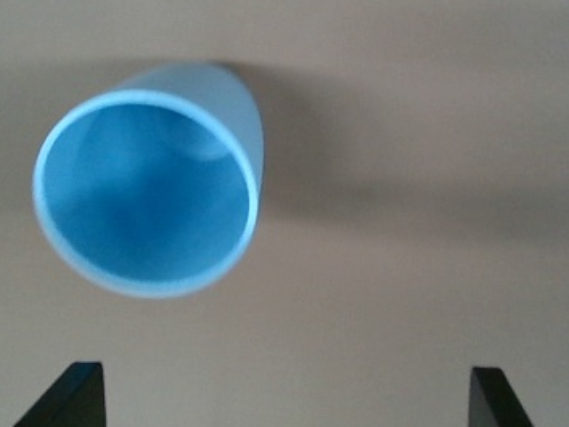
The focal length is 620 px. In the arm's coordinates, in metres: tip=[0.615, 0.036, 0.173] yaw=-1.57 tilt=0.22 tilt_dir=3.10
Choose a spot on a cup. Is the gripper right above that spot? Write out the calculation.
Cup: pixel (148, 190)
Going straight down, the gripper lands at: (311, 162)
Gap right in the image: about -0.074 m
Gap up in the image: about 0.001 m
Image right, in the arm's axes = (cos(yaw), sin(yaw)) = (cos(-1.57), sin(-1.57)) = (0.001, -1.000)
Image up, in the arm's axes = (-sin(yaw), cos(yaw)) = (1.000, 0.001)
Move = gap right * image right + gap up * image up = -0.074 * (0.001, -1.000) + 0.001 * (1.000, 0.001) = (0.001, 0.074) m
Target = tip + move = (0.615, 0.036) + (0.001, 0.074) = (0.616, 0.110) m
Length of the move = sqrt(0.001^2 + 0.074^2) = 0.074 m
Lined up (within 0.02 m)? 0.074 >= 0.02, so no
